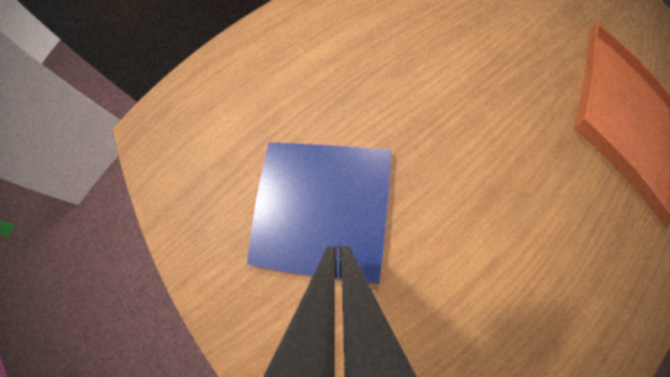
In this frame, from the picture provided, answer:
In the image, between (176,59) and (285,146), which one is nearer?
(285,146)

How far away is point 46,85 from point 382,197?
1310mm

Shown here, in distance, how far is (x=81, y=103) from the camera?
790 millimetres

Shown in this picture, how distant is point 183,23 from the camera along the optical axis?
0.325 metres

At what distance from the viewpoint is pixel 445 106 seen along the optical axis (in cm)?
19.2

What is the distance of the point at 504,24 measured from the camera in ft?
0.685

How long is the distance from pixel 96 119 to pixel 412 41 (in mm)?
1377

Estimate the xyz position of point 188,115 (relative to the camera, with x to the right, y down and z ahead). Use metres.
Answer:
(-0.133, -0.066, 0.221)

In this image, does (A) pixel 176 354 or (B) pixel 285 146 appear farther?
(A) pixel 176 354

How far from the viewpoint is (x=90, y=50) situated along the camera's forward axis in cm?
24.4

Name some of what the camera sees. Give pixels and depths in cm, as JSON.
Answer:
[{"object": "tile", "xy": [320, 206], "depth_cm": 17.6}, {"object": "tray", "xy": [626, 119], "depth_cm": 16.2}]

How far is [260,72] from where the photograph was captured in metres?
0.222

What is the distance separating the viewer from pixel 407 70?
204 millimetres

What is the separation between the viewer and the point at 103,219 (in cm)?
107.3

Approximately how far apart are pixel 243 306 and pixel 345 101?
16.7 centimetres

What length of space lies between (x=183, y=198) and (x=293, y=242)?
0.103m

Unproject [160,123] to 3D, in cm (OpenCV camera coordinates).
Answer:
(-16.9, -6.3, 22.5)

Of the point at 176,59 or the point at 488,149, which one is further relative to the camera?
the point at 176,59
